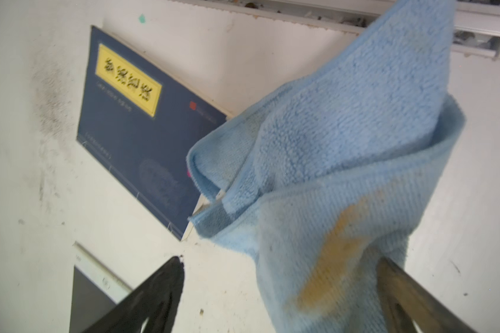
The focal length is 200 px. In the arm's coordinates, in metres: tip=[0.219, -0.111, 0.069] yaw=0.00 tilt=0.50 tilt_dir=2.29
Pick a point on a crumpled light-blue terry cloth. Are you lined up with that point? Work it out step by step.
Crumpled light-blue terry cloth: at (343, 162)
Where the gripper would land: (304, 215)
Gap right in the picture ~ 0.028 m
Gap up in the picture ~ 0.047 m
Picture right, in the arm's axes = (cos(yaw), sin(yaw)) = (cos(0.00), sin(0.00)) = (1.000, 0.000)
Picture up, in the arm's axes = (-sin(yaw), cos(yaw)) = (0.000, 1.000)
Move = gap right * picture right + gap up * picture up = 0.028 * (1.000, 0.000) + 0.047 * (0.000, 1.000) = (0.028, 0.047) m
Goal = tip + move = (0.219, -0.111) + (0.028, 0.047) = (0.247, -0.064) m
Length of the move = sqrt(0.028**2 + 0.047**2) = 0.055 m
Lined up (within 0.02 m)? 0.055 >= 0.02, so no
